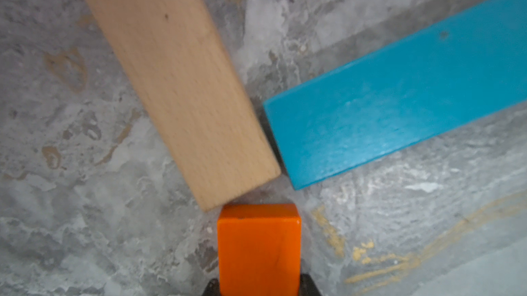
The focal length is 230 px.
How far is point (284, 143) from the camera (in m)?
0.070
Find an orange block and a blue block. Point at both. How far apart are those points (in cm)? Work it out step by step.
Orange block: at (259, 231), depth: about 7.8 cm
Blue block: at (508, 50), depth: about 6.3 cm
Gap across the image: about 8.6 cm
Depth gap = 7.8 - 6.3 = 1.5 cm
Straight-line distance = sqrt(gap across the image^2 + depth gap^2) = sqrt(8.6^2 + 1.5^2) = 8.7 cm
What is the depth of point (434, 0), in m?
0.072
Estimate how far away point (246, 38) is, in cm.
7.7
